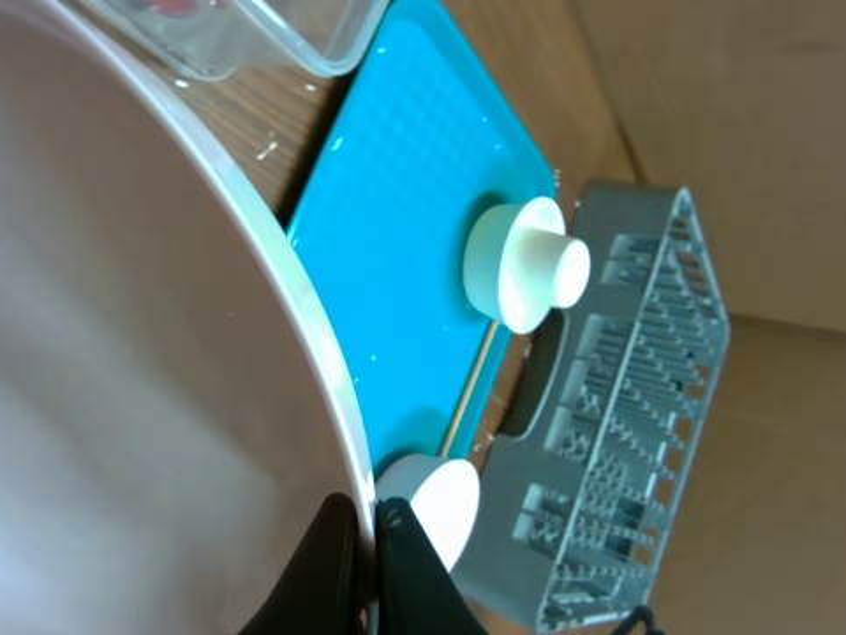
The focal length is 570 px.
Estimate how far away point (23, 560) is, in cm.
13.5
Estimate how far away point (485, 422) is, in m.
0.606
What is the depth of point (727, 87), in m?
0.580
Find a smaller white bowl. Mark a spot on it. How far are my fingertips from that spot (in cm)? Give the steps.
Where the fingertips would meet: pixel (360, 522), depth ≈ 9.5 cm
Smaller white bowl: pixel (527, 263), depth ≈ 47.2 cm
Ahead = object depth - fingertip depth = 47.2 - 9.5 = 37.7 cm
Right of the fingertips ≈ 13.4 cm
Down from the fingertips ≈ -8.0 cm
Straight-line distance = √(ahead² + right² + down²) = √(37.7² + 13.4² + (-8.0)²) = 40.8 cm
